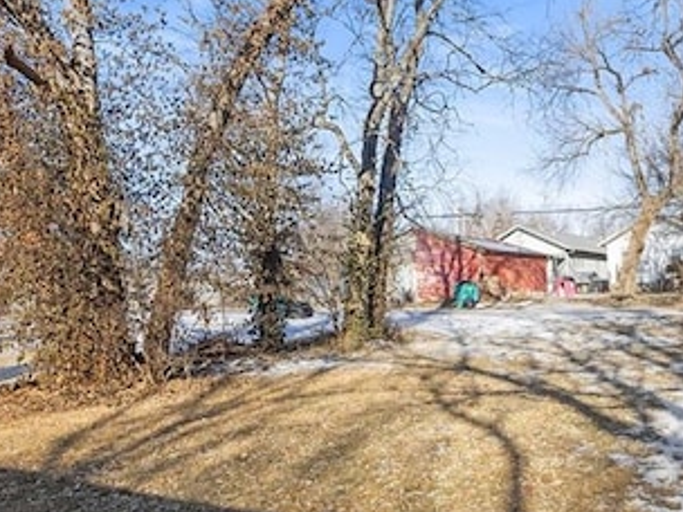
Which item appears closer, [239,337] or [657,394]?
[657,394]

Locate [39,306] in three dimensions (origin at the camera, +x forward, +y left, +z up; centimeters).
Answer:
(924, 327, -57)

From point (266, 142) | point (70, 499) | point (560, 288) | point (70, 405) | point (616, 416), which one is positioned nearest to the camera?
point (70, 499)

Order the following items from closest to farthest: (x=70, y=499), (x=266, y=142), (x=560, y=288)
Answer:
(x=70, y=499) < (x=266, y=142) < (x=560, y=288)

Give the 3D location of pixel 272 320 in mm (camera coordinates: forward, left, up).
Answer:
(13039, 1070, -1063)

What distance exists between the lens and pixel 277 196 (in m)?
12.0

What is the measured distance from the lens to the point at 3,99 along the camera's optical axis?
8.99 m

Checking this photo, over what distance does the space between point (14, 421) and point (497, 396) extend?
5.09m

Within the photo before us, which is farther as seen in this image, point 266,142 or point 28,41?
point 266,142

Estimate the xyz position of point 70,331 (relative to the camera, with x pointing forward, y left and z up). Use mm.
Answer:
(9428, 3010, -871)

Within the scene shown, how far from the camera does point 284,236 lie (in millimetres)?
12502

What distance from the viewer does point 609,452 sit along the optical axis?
228 inches

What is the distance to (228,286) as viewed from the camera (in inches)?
425

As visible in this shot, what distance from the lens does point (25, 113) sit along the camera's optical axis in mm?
9188

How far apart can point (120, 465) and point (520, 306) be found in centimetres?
1701

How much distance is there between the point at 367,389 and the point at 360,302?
4.29 m

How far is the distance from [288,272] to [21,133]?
487 cm

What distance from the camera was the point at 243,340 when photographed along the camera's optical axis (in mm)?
13021

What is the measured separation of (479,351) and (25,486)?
6.92 meters

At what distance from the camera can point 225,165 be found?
1053 centimetres

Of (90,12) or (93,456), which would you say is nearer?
(93,456)

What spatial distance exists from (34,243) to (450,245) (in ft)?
86.1

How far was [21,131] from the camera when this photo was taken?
9.00m
